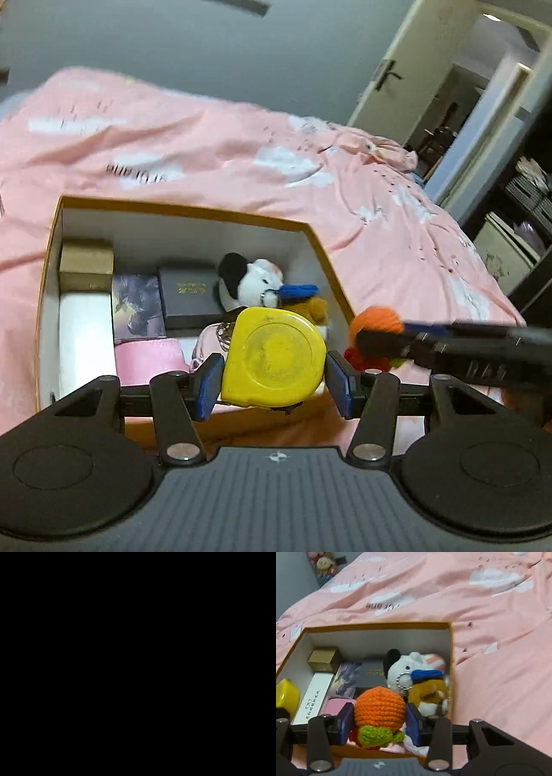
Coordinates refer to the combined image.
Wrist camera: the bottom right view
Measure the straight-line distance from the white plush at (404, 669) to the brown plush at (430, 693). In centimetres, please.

7.2 centimetres

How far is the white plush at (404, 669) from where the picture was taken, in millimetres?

322 millimetres

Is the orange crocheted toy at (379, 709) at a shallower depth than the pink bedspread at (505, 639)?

yes

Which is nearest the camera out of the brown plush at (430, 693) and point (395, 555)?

the brown plush at (430, 693)

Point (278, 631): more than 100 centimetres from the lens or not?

no

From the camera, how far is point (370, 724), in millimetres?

124 millimetres

